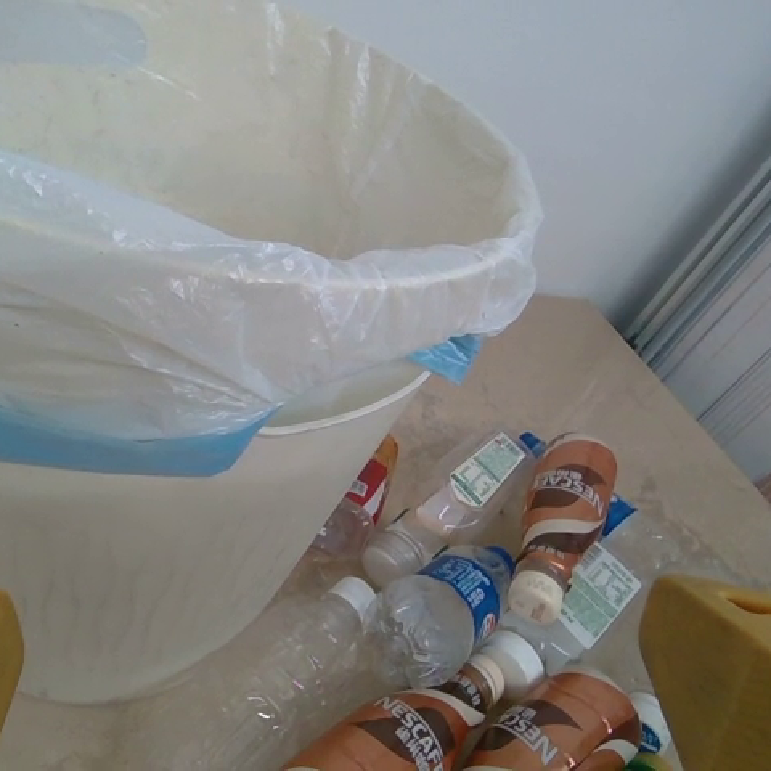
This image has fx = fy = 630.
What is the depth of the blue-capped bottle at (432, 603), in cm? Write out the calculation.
Real span ~ 5.6 cm
Edges: (403, 578), (476, 643)
Apparent span = sqrt((476 - 403)**2 + (643 - 578)**2) = 98 px
Depth = focal length * real span / apparent span = 630 * 5.6 / 98 = 36.0 cm
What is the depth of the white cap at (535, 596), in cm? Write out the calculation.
Real span ~ 3.0 cm
Edges: (528, 617), (545, 574)
Apparent span = sqrt((545 - 528)**2 + (617 - 574)**2) = 46 px
Depth = focal length * real span / apparent span = 630 * 3.0 / 46 = 41.1 cm
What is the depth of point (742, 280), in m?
0.774
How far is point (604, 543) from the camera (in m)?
0.498
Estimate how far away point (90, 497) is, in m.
0.187
